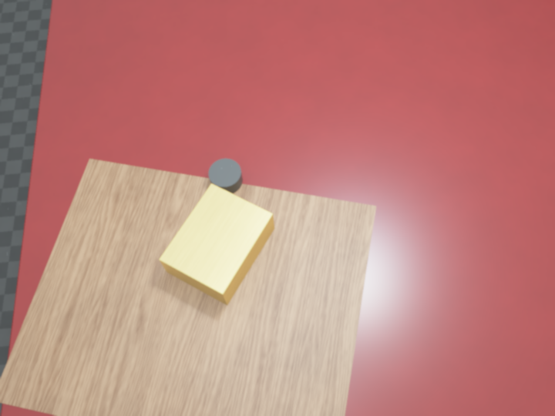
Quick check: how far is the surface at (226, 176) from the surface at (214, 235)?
101 mm
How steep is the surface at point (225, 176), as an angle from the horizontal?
0 deg
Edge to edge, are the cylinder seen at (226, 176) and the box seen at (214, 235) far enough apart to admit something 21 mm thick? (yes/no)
no
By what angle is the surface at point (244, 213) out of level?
0 deg
